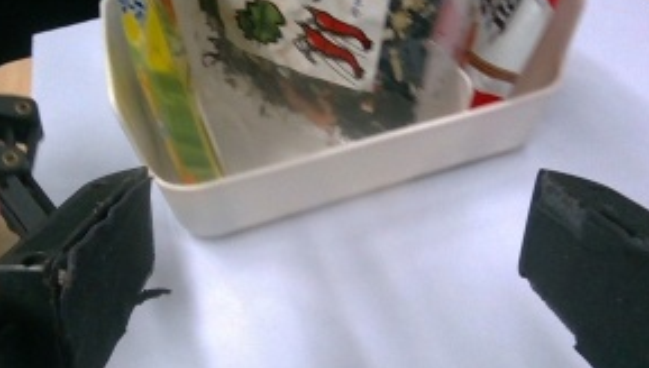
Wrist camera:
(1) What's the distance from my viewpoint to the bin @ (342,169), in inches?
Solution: Relative to the camera, the bin @ (342,169) sits at a depth of 9.7 in.
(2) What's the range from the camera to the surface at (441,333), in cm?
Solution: The distance between the lens and the surface at (441,333) is 22.4 cm.
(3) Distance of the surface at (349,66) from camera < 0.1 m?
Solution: No
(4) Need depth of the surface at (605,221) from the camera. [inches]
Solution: The surface at (605,221) is at a depth of 3.0 in.
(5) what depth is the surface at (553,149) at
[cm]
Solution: Seen from the camera, the surface at (553,149) lies at a depth of 30.0 cm.
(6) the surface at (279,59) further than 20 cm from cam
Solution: Yes
